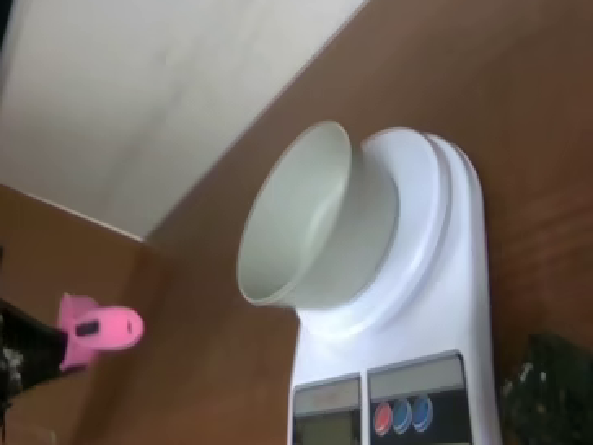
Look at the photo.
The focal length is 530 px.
<question>quick check: the smooth white plastic scale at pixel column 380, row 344 left or right of the tool tip
[A] left [B] right</question>
<answer>[B]</answer>
<question>What's the camera depth reading for the smooth white plastic scale?
[A] 0.194 m [B] 0.431 m [C] 0.130 m [D] 0.289 m</question>
<answer>[D]</answer>
